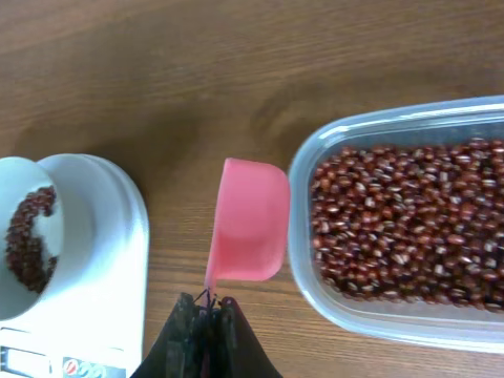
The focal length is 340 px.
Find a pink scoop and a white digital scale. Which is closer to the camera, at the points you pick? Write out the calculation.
Pink scoop: at (248, 250), depth ≈ 10.9 cm
White digital scale: at (75, 337), depth ≈ 28.8 cm
Comparison: 10.9 < 28.8
Closer to the camera: pink scoop
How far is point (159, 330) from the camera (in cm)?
28.5
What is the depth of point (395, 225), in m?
0.20
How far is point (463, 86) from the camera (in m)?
0.23
